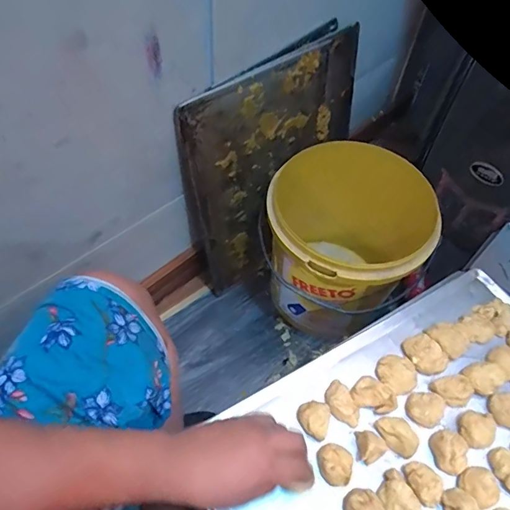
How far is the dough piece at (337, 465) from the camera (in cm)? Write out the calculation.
Opposite edges: (333, 443), (333, 486)
Actual span ≈ 4.4 cm
Span in the image = 486 - 443 = 43 px
Focal length ≈ 420 px
Depth = focal length × actual span / span in the image = 420 × 4.4 / 43 = 43.0 cm
